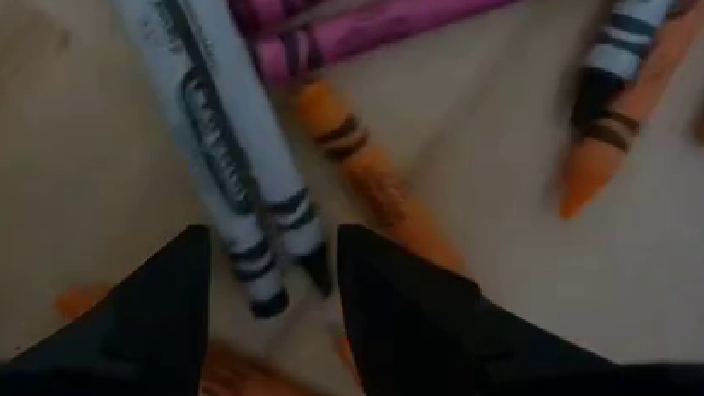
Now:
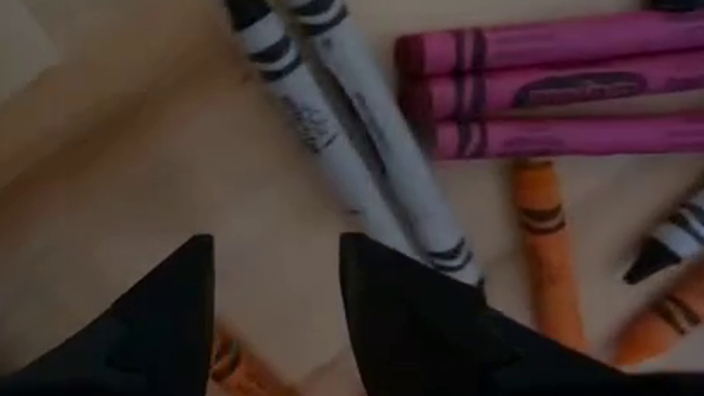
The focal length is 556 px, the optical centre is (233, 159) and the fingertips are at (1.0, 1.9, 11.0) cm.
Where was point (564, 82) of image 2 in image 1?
out of view
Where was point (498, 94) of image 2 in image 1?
out of view
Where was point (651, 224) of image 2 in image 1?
[578, 56]
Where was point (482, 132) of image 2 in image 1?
[310, 38]
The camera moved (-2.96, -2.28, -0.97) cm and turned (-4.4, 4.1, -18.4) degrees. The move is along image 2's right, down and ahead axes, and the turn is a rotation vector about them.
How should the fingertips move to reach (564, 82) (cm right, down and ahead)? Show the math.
Match in image 1: out of view, so can't triangulate
Depth ~ 10.7 cm
Right of the camera = (x - centre x) * depth / focal length = (564 - 233) * 10.7 / 556 = 6.4 cm
Down from the camera = (y - centre y) * depth / focal length = (82 - 159) * 10.7 / 556 = -1.5 cm
From the fingertips = (right, down, depth) - fingertips = (6.4, -1.5, 10.7) - (1.0, 1.9, 11.0) = (5.4, -3.4, -0.3) cm
Between the fingers? no
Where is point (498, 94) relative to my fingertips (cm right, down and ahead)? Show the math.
Match in image 1: out of view, so can't triangulate
Depth ~ 10.7 cm
Right of the camera = (x - centre x) * depth / focal length = (498 - 233) * 10.7 / 556 = 5.1 cm
Down from the camera = (y - centre y) * depth / focal length = (94 - 159) * 10.7 / 556 = -1.3 cm
From the fingertips = (right, down, depth) - fingertips = (5.1, -1.3, 10.7) - (1.0, 1.9, 11.0) = (4.1, -3.2, -0.3) cm
Between the fingers? no
